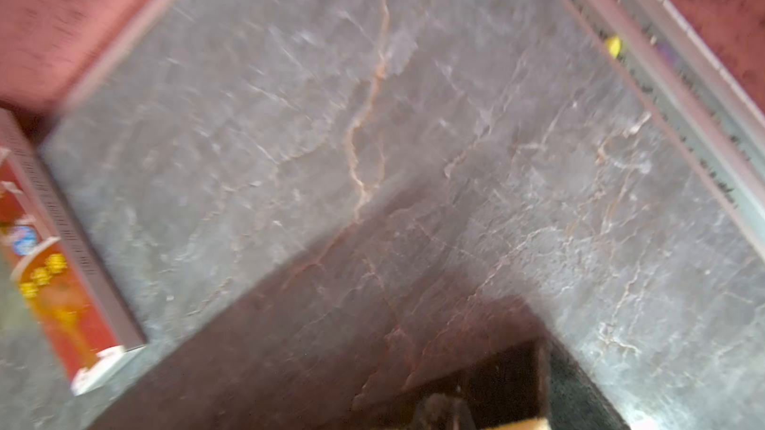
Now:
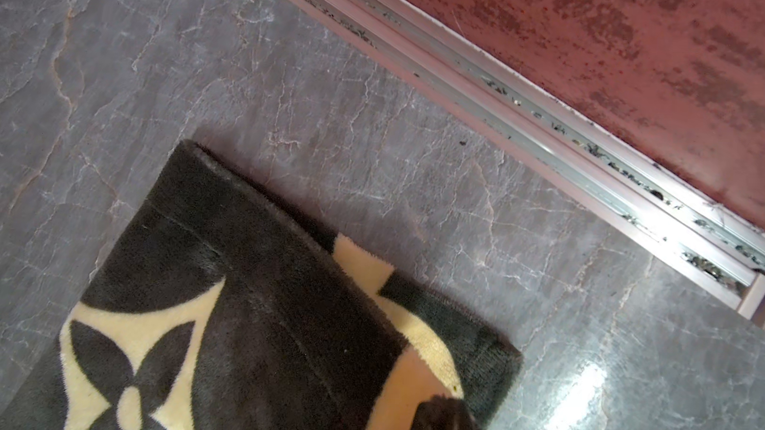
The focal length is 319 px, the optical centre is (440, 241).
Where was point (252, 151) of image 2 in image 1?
[573, 337]
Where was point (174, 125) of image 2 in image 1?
[482, 265]
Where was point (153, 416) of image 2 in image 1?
out of view
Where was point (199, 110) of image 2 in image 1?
[519, 259]
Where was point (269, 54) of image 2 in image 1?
[629, 219]
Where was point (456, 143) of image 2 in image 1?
out of view
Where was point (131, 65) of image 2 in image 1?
[444, 168]
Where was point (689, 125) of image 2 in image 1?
out of view
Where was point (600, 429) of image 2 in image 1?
out of view
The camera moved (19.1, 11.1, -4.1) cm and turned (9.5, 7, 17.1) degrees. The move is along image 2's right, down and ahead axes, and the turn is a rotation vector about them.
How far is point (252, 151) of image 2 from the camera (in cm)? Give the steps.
Match in image 1: (573, 337)
Lens distortion: small
With the camera's turn undone = (573, 337) rotated by (-9.5, -7, -17.1) degrees = (565, 352)
Parallax in x = 565 - 252 = 313 px
Pixels from centre = 565 - 440 = 125 px
Depth = (focal length * move right - pixels from centre * move ahead) / parallax = (319 * 19.1 - 125 * (-4.1)) / 313 = (6092.9 - (-512.5)) / 313 = 6605.4 / 313 = 21.1 cm
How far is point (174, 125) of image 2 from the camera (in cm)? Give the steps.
Match in image 1: (482, 265)
Lens distortion: small
With the camera's turn undone = (482, 265) rotated by (-9.5, -7, -17.1) degrees = (457, 310)
Parallax in x = 457 - 174 = 283 px
Pixels from centre = 457 - 440 = 17 px
Depth = (focal length * move right - pixels from centre * move ahead) / parallax = (319 * 19.1 - 17 * (-4.1)) / 283 = (6092.9 - (-69.7)) / 283 = 6162.6 / 283 = 21.8 cm
